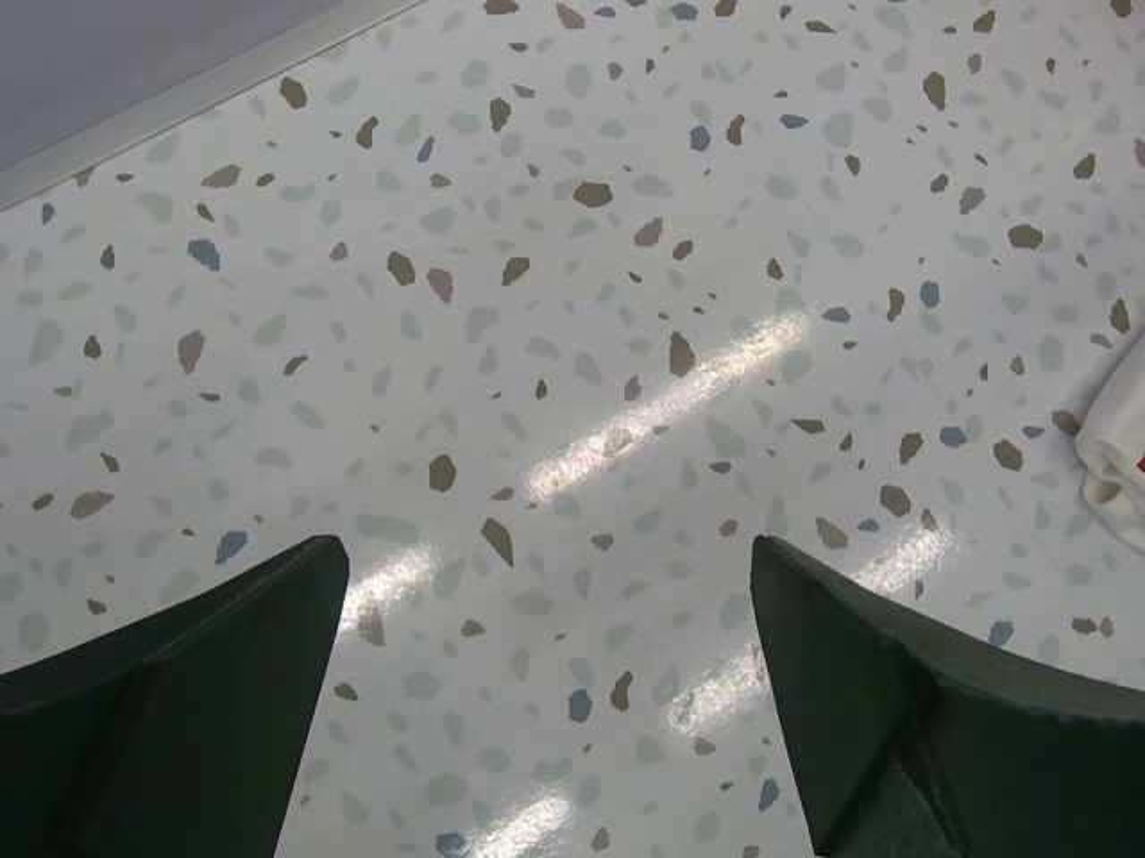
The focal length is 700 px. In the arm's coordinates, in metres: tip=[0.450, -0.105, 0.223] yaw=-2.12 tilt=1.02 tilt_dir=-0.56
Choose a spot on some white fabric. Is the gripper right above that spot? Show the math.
White fabric: pixel (1111, 438)
Spot straight below the gripper: (550, 554)
Offset right in the picture ≈ 0.288 m
Offset up in the picture ≈ 0.059 m
Picture right, in the arm's axes = (cos(yaw), sin(yaw)) = (cos(-2.12), sin(-2.12)) = (-0.522, -0.853)
Picture up, in the arm's axes = (-sin(yaw), cos(yaw)) = (0.853, -0.522)
Move = offset right × picture right + offset up × picture up = 0.288 × (-0.522, -0.853) + 0.059 × (0.853, -0.522) = (-0.100, -0.276) m
Goal = tip + move = (0.450, -0.105) + (-0.100, -0.276) = (0.350, -0.381) m
Distance to move = √((-0.100)² + (-0.276)²) = 0.294 m
Lined up (within 0.02 m)? 0.294 ≥ 0.02, so no
